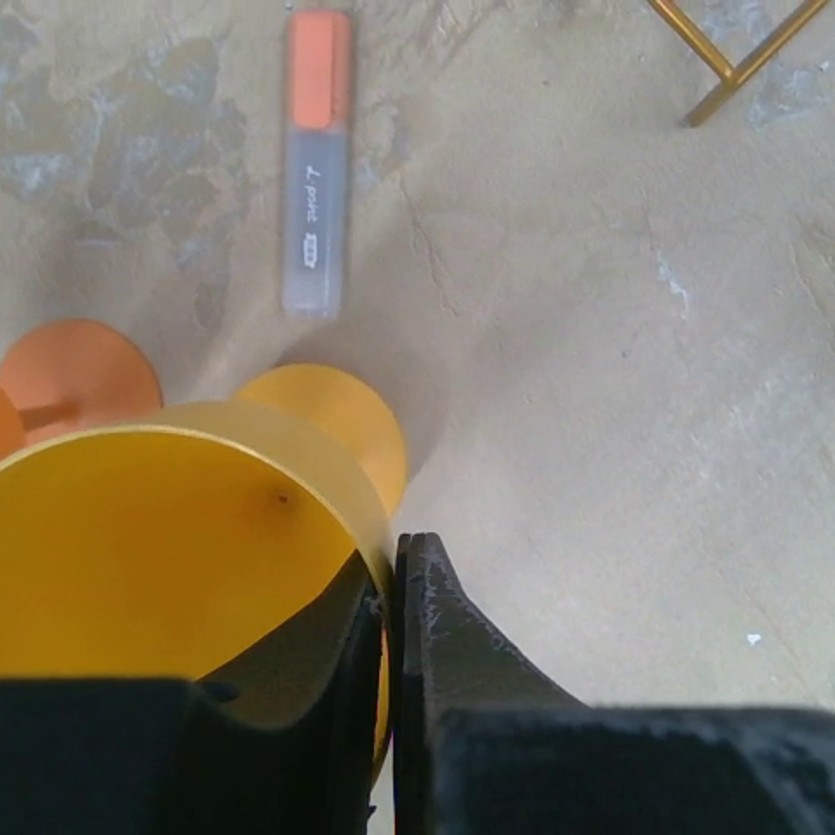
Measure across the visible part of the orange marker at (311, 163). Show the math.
Actual span: about 2.3 cm
Edge pixels: (287, 163), (346, 165)
Apparent span = sqrt((346 - 287)^2 + (165 - 163)^2) = 59 px
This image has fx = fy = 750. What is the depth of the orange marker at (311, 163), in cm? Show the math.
Depth = focal length * actual span / apparent span = 750 * 2.3 / 59 = 29.2 cm
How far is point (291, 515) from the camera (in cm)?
18.6
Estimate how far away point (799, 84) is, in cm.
29.3
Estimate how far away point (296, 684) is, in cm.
7.8
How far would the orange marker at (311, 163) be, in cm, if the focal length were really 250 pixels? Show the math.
Depth = focal length * actual span / apparent span = 250 * 2.3 / 59 = 9.7 cm
